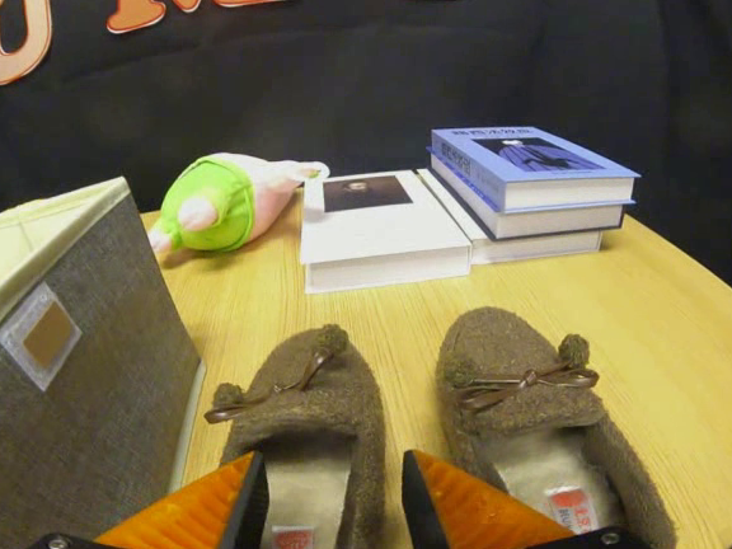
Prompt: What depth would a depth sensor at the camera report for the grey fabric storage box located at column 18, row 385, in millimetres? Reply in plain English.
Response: Looks like 89 mm.

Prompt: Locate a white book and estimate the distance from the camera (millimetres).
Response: column 381, row 230, 413 mm

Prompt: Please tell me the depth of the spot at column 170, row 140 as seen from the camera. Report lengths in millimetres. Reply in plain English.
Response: I'd estimate 643 mm.

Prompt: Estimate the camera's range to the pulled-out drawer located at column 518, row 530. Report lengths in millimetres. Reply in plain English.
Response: I don't see any pulled-out drawer in this image.

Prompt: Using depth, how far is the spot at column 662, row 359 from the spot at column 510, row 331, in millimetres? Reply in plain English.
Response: Just about 154 mm.

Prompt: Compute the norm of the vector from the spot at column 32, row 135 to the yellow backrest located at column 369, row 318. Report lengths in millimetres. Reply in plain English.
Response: I don't see any yellow backrest in this image.

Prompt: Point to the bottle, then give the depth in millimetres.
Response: I don't see the bottle anywhere in the frame.

